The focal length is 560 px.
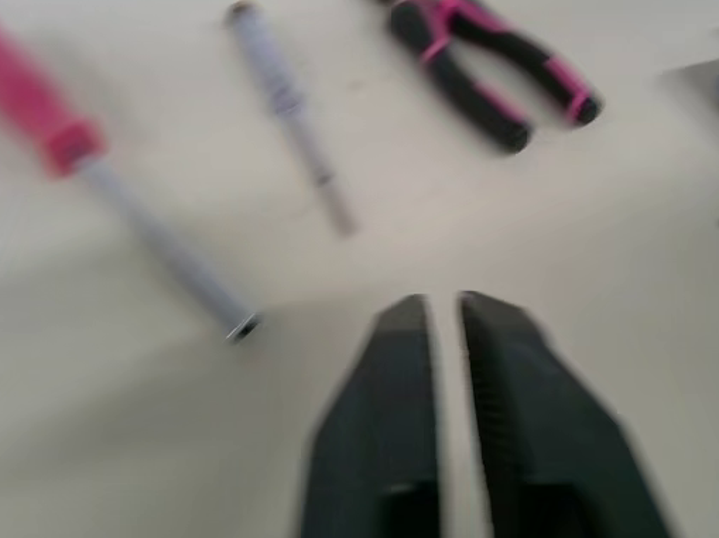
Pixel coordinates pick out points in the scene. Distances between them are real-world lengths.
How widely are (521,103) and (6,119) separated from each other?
0.194 metres

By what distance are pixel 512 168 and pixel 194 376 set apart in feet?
0.438

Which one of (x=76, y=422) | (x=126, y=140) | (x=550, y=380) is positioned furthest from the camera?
(x=126, y=140)

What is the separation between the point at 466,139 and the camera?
213 millimetres

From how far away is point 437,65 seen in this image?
0.714 ft

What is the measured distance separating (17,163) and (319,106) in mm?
104

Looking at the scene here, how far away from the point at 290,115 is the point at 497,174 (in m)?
0.081

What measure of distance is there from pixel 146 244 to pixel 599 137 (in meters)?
0.177

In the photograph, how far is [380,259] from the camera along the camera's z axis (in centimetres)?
17.5

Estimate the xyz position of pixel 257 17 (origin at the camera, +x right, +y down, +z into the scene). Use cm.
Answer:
(-4.4, -10.9, 24.2)

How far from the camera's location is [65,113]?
0.188 metres

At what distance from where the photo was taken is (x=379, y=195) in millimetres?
192

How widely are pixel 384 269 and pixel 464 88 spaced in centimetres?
8.5

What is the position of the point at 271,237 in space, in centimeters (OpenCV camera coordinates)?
(-2.7, -1.0, 17.7)

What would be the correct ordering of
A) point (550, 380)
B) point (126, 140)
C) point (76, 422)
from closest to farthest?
point (550, 380) < point (76, 422) < point (126, 140)

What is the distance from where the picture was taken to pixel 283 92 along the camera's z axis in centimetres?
21.7

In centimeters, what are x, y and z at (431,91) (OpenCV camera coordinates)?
(3.0, -7.5, 23.0)

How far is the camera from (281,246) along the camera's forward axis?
0.574 feet

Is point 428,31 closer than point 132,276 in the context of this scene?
No

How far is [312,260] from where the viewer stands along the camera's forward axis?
173 millimetres

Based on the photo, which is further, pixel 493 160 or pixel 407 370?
pixel 493 160

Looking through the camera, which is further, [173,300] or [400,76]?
[400,76]

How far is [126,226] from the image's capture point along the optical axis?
175mm
